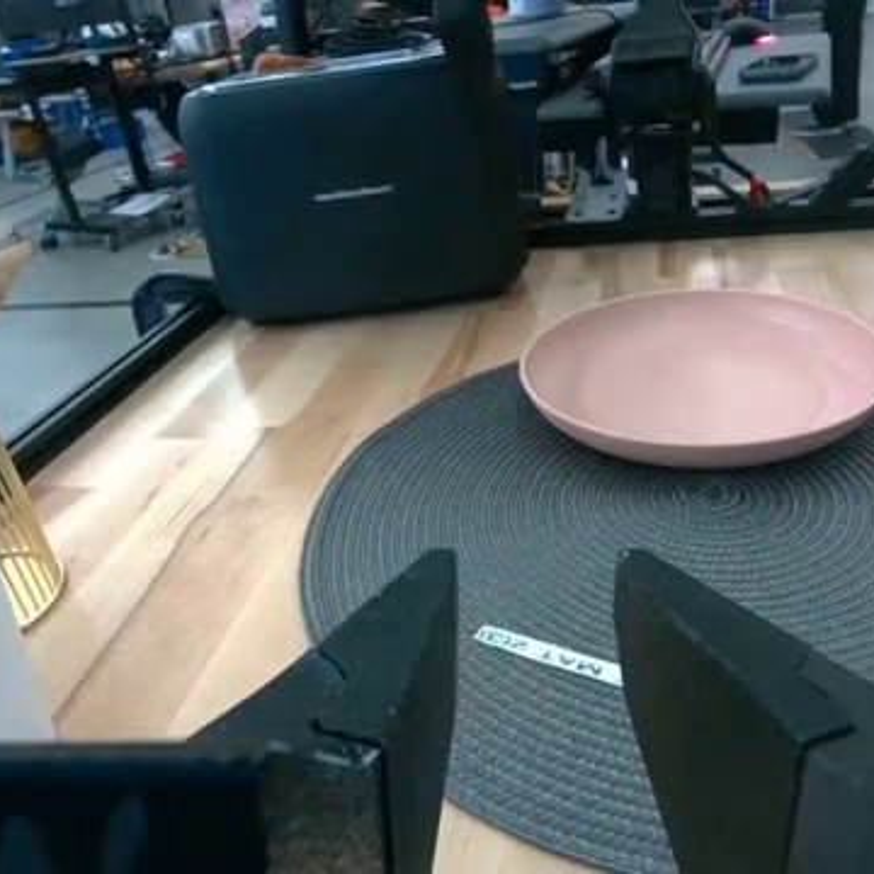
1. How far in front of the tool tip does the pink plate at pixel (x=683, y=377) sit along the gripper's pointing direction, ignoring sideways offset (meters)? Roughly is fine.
Roughly 0.34 m.
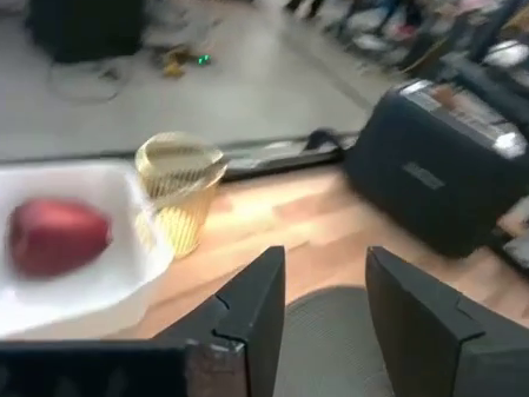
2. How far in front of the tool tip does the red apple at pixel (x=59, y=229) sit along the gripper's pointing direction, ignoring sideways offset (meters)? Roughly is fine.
Roughly 0.18 m.
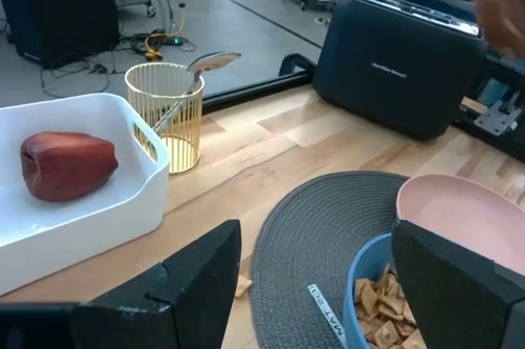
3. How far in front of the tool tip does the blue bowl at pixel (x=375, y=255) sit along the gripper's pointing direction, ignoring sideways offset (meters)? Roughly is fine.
Roughly 0.15 m.
